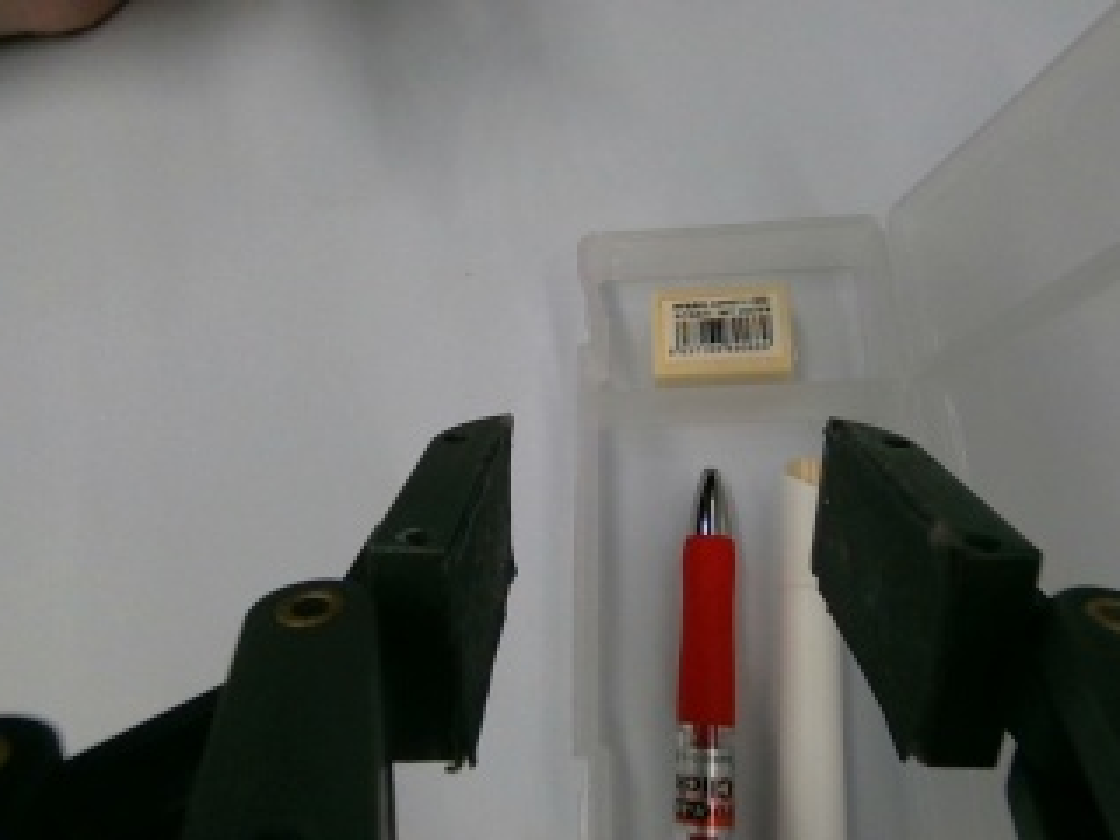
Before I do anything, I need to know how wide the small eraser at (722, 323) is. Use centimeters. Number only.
3.1
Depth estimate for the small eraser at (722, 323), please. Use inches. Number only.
7.0
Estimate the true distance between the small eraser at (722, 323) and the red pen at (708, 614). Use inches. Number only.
2.6
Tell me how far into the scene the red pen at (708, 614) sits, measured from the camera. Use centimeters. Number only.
15.9
